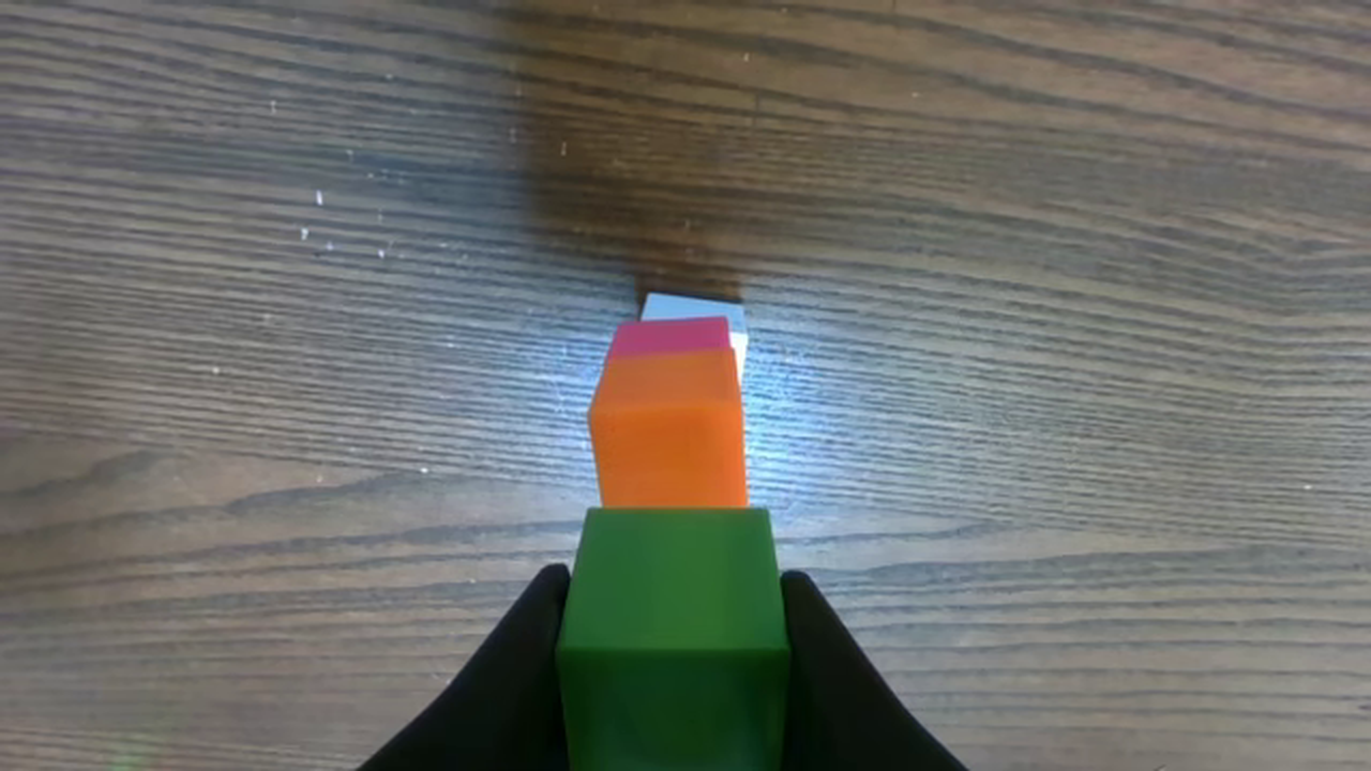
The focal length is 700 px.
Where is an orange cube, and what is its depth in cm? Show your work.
Position in the image: (669, 425)
Edge pixels: (590, 436), (742, 427)
Size in the image = sqrt((742 - 590)**2 + (436 - 427)**2) = 152 px
True size ~ 2.6 cm
Depth = focal length * true size / size in the image = 700 * 2.6 / 152 = 12.0 cm
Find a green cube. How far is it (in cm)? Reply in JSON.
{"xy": [669, 622], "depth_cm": 8.0}
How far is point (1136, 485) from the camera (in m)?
0.209
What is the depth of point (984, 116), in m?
0.172
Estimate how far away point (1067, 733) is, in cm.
24.6
